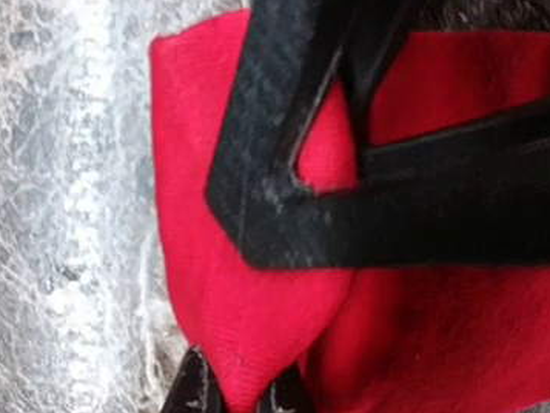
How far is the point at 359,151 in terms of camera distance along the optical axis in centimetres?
8.1

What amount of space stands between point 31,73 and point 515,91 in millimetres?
90

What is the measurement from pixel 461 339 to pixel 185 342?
53 mm

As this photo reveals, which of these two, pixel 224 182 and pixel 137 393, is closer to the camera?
pixel 224 182

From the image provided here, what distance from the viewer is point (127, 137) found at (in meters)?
0.094

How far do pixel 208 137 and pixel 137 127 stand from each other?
27 millimetres

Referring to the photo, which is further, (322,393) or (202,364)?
(322,393)

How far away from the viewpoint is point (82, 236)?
0.097m

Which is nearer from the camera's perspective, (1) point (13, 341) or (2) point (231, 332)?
(2) point (231, 332)

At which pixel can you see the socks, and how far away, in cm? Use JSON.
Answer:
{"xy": [254, 325], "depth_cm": 7.2}

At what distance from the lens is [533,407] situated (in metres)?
0.108

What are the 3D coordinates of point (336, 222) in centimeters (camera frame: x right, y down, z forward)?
(0.8, 0.2, 6.5)

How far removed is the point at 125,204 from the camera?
9.6 centimetres

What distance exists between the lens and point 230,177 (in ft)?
0.233

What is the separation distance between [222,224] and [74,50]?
47 mm

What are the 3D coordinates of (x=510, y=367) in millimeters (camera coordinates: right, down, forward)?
(45, 31, 92)

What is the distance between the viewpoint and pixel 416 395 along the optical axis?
94 mm

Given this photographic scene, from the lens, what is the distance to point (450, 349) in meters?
0.092
